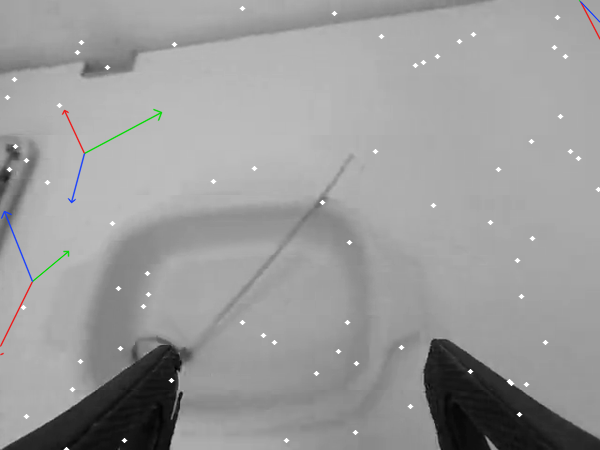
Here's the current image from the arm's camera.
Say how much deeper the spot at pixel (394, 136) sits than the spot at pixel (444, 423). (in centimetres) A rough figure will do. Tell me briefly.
Looks like 24 cm.

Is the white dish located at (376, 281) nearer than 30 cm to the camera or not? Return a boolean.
true

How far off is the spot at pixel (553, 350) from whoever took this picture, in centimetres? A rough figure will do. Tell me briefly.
That's 23 cm.

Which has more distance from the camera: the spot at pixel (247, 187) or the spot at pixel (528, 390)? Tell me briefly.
Looks like the spot at pixel (247, 187).

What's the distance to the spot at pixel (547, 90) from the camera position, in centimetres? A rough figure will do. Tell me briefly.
The camera is 33 cm from the spot at pixel (547, 90).

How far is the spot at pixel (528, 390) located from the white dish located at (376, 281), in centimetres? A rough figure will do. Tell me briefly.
About 11 cm.

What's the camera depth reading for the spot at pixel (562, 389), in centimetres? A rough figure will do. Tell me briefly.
About 22 cm from the camera.

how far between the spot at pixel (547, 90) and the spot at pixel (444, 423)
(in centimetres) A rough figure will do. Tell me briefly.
They're about 36 cm apart.

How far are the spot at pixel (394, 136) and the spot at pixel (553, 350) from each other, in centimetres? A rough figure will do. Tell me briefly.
About 20 cm apart.

